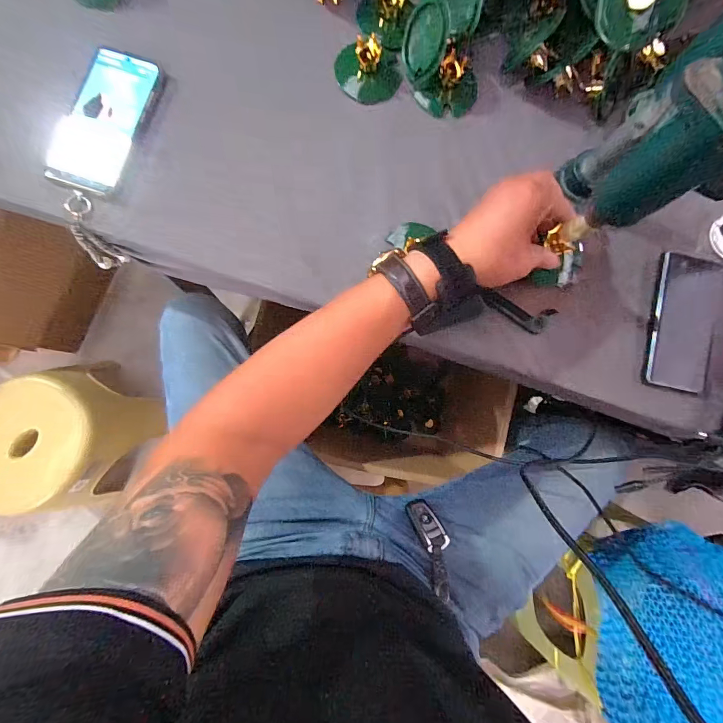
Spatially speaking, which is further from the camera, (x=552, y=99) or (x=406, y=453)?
(x=406, y=453)

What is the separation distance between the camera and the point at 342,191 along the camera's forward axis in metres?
0.43

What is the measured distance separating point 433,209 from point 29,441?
987 mm

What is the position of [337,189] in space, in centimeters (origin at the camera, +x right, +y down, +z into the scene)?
(-2.8, -19.9, 43.1)

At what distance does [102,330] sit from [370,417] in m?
0.91

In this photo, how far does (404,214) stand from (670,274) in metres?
0.32

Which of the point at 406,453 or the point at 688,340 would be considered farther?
the point at 406,453

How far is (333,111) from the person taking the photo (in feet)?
1.44

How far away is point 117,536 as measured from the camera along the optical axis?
187 mm

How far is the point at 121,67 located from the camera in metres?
0.43

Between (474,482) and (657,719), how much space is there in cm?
51.2

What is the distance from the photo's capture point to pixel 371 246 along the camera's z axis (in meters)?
0.43

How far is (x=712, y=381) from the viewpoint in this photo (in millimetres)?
445

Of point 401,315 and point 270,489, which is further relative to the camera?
point 270,489

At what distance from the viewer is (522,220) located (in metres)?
0.31

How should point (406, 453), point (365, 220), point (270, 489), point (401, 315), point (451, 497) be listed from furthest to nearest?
point (406, 453) > point (451, 497) > point (270, 489) > point (365, 220) > point (401, 315)

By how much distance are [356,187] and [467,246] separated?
185 mm

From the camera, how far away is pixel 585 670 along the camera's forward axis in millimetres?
718

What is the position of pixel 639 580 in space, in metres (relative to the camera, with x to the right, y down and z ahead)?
(0.490, 0.385, 0.657)

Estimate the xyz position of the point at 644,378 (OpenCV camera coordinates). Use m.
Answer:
(0.333, 0.019, 0.440)

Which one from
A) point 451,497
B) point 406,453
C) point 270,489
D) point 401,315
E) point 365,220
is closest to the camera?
point 401,315

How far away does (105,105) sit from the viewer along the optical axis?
1.381 feet

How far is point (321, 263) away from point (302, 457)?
0.28 meters
